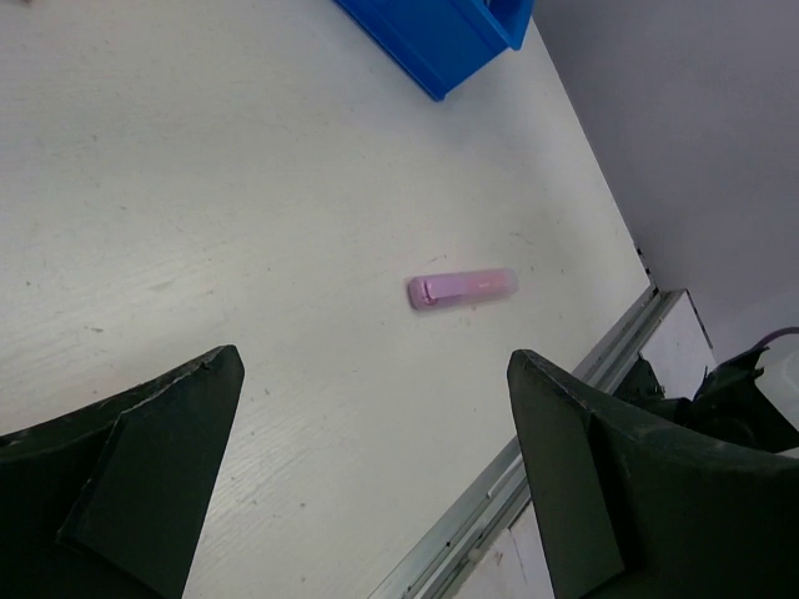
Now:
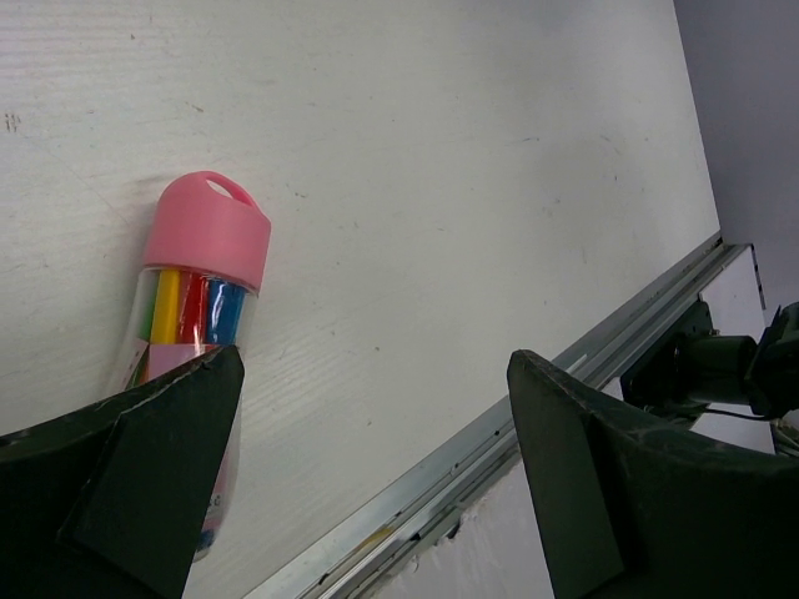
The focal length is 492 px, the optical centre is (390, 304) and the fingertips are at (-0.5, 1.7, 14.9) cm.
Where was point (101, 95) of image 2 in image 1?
out of view
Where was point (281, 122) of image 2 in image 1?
[181, 318]
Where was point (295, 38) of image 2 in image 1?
[187, 237]
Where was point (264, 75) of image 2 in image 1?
[160, 280]
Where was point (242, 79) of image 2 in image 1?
[138, 289]
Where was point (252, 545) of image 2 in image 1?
out of view
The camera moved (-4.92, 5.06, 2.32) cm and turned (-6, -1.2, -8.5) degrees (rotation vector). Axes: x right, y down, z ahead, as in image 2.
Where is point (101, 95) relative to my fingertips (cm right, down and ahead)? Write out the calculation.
In image 1: out of view, so can't triangulate
Depth by eye ≈ 18.4 cm
Right of the camera ≈ -11.0 cm
Down from the camera ≈ -7.9 cm
From the fingertips = (right, down, depth) - fingertips = (-11.0, -7.9, 18.4) - (-0.5, 1.7, 14.9) = (-10.5, -9.6, 3.5) cm
If I closed now, would that point be between the fingertips? no
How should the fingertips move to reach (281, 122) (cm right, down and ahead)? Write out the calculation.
In image 1: (181, 318)
Lens distortion: small
With the camera's turn undone = (181, 318) rotated by (6, 1.2, 8.5) degrees = (196, 236)
Disparity in y = 236 - 122 = 114 px
Pixels from centre = 236 - 304 = -68 px
Depth = (focal length * move down - pixels from centre * move ahead) / disparity = (492 * 5.06 - (-68) * 2.32) / 114 = (2489.52 - (-157.76)) / 114 = 2647.28 / 114 = 23.2 cm
Right of the camera = (x - centre x) * depth / focal length = (281 - 390) * 23.2 / 492 = -5.1 cm
Down from the camera = (y - centre y) * depth / focal length = (122 - 304) * 23.2 / 492 = -8.6 cm
From the fingertips = (right, down, depth) - fingertips = (-5.1, -8.6, 23.2) - (-0.5, 1.7, 14.9) = (-4.6, -10.3, 8.3) cm
If I closed now, would that point be between the fingertips? no
